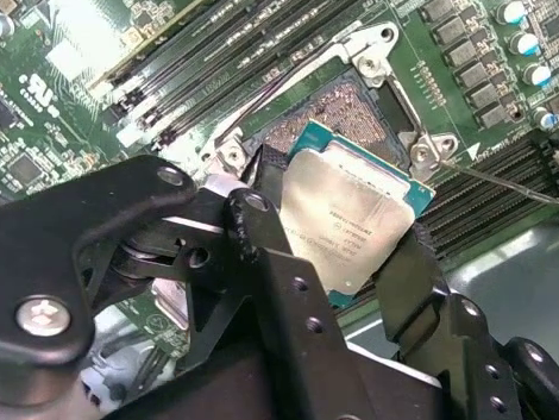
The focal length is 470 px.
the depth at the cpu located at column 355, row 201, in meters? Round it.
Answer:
0.14
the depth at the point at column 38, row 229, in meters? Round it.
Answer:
0.08
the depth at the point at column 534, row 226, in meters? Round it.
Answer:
0.23
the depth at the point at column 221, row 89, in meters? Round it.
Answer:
0.21
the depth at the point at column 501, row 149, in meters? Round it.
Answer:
0.21
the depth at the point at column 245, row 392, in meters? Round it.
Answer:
0.07
